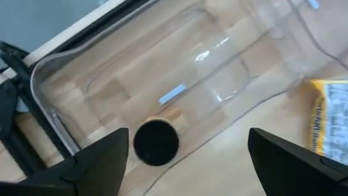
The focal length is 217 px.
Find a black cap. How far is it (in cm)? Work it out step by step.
Pixel: (155, 142)
Opposite edges: (139, 158), (172, 125)
Size in pixels = √((172 - 139)² + (158 - 125)²) = 47 px
Real size ≈ 4.6 cm
Distance from the camera = focal length × real size / size in pixels = 217 × 4.6 / 47 = 21.2 cm
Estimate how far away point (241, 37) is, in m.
0.331
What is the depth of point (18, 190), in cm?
3.9
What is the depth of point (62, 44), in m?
0.308
